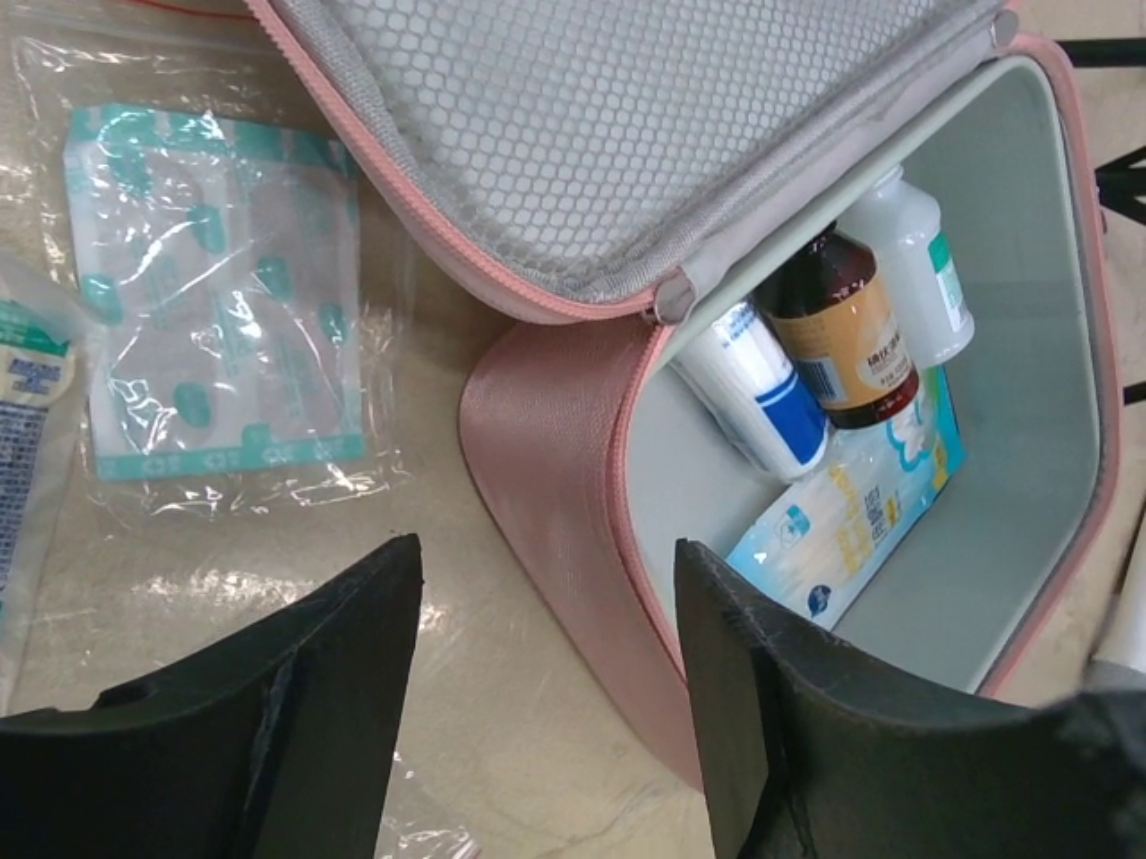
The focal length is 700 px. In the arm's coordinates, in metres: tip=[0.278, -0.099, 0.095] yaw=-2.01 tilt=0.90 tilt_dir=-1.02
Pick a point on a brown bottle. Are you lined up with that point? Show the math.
Brown bottle: pixel (829, 308)
Where the gripper would land, going straight down: (402, 485)
Gap right in the image ≈ 0.148 m
Gap up in the image ≈ 0.057 m
Image right, in the arm's axes = (cos(yaw), sin(yaw)) = (cos(-2.01), sin(-2.01)) = (-0.425, -0.905)
Image up, in the arm's axes = (-sin(yaw), cos(yaw)) = (0.905, -0.425)
Move = gap right × image right + gap up × image up = 0.148 × (-0.425, -0.905) + 0.057 × (0.905, -0.425) = (-0.011, -0.158) m
New position = tip + move = (0.278, -0.099) + (-0.011, -0.158) = (0.267, -0.257) m
Length of the move = √((-0.011)² + (-0.158)²) = 0.158 m
Lined up (within 0.02 m)? 0.158 ≥ 0.02, so no
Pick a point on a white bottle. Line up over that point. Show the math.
White bottle: pixel (892, 219)
Where the gripper would land, going straight down: (402, 485)
Gap right in the image ≈ 0.181 m
Gap up in the image ≈ 0.093 m
Image right, in the arm's axes = (cos(yaw), sin(yaw)) = (cos(-2.01), sin(-2.01)) = (-0.425, -0.905)
Image up, in the arm's axes = (-sin(yaw), cos(yaw)) = (0.905, -0.425)
Move = gap right × image right + gap up × image up = 0.181 × (-0.425, -0.905) + 0.093 × (0.905, -0.425) = (0.007, -0.203) m
New position = tip + move = (0.278, -0.099) + (0.007, -0.203) = (0.285, -0.302) m
Length of the move = √(0.007² + (-0.203)²) = 0.203 m
Lined up already (within 0.02 m)? 0.203 ≥ 0.02, so no
